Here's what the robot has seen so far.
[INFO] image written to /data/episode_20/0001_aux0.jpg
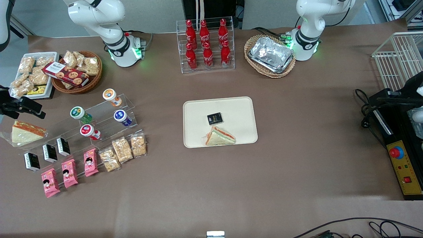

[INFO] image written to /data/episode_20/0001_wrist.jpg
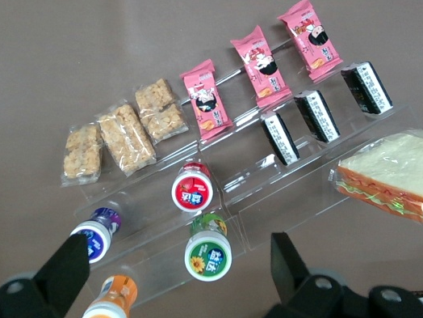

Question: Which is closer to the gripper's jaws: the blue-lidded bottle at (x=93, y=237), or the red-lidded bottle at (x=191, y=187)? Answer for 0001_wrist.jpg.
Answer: The red-lidded bottle

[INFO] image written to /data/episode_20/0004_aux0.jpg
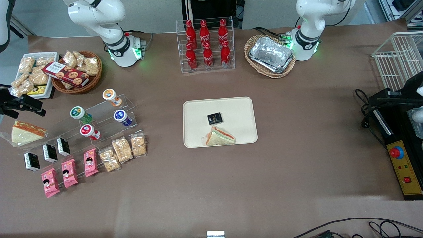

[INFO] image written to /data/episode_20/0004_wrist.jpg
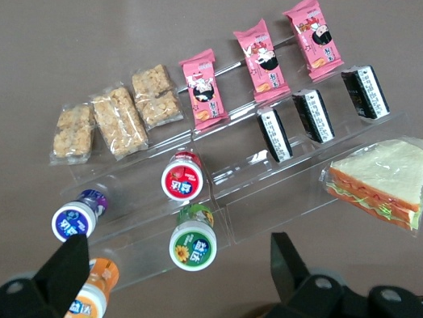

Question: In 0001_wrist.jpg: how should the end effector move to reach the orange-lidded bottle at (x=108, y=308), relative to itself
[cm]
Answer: Left by 10.4 centimetres / down by 18.8 centimetres / forward by 19.3 centimetres

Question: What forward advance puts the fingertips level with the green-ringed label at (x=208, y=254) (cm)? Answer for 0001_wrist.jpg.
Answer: 19.1 centimetres

